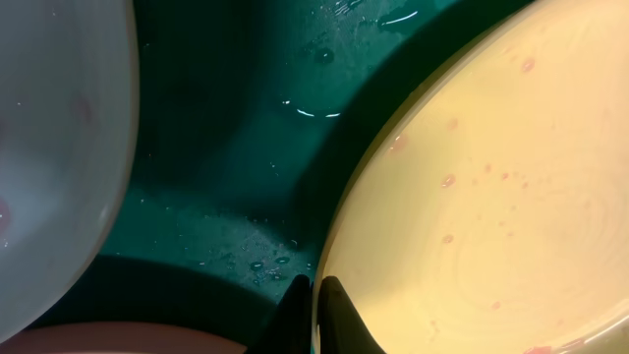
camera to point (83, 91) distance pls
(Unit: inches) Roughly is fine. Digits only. 3
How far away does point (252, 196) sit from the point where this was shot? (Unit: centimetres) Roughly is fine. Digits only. 9
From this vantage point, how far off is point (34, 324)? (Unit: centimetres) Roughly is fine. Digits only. 10
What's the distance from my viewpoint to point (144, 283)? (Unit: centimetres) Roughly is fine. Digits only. 10
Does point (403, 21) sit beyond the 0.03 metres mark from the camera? yes
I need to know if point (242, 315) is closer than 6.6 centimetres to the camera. no
